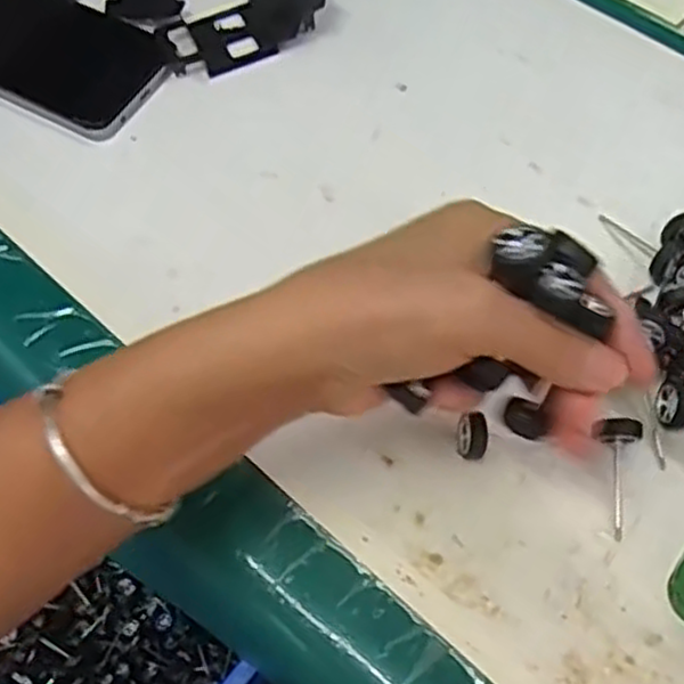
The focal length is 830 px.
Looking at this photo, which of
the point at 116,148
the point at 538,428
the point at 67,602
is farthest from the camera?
the point at 67,602

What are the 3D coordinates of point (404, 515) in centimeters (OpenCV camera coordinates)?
(2.5, 7.1, 33.4)

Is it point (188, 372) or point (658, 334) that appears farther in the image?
point (658, 334)

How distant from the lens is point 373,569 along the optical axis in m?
0.32

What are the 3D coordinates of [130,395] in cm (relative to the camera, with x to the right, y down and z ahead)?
(-6.7, 1.7, 26.5)

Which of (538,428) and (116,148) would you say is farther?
(116,148)

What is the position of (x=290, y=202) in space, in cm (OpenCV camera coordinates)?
(-2.6, -6.9, 41.4)

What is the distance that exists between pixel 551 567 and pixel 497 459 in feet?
0.16

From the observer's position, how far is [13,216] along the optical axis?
16.40 inches

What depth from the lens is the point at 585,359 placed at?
27.3cm

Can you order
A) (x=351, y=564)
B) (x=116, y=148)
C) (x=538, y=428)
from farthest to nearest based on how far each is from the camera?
(x=116, y=148) → (x=351, y=564) → (x=538, y=428)

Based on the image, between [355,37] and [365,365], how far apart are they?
276 mm

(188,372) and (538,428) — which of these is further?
(538,428)

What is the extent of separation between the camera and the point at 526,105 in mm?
441

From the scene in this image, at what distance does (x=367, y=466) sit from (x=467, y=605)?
0.226 ft

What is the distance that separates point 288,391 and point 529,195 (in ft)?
0.65

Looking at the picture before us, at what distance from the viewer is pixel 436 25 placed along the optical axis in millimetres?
471

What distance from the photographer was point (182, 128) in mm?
448

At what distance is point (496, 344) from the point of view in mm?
265

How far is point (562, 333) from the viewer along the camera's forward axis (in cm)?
26.9

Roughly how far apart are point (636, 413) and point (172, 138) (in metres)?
0.27

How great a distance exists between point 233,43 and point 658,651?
14.78 inches

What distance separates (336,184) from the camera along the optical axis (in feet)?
1.37
